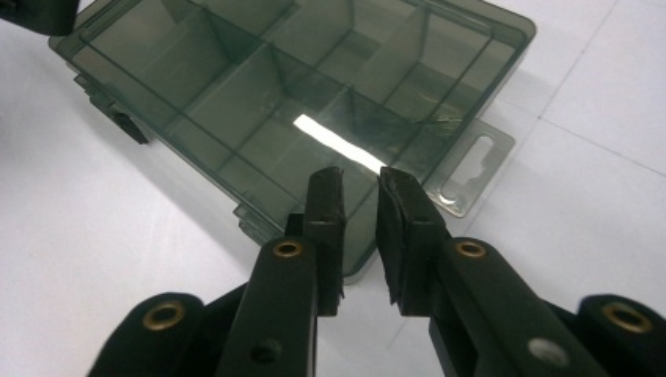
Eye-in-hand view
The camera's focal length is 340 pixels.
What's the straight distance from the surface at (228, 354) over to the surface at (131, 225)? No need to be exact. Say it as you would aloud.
one hundred fifty-nine millimetres
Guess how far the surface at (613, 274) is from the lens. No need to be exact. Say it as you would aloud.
one hundred forty-three millimetres
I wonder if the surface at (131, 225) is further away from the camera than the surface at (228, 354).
yes
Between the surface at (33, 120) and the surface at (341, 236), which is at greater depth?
the surface at (33, 120)
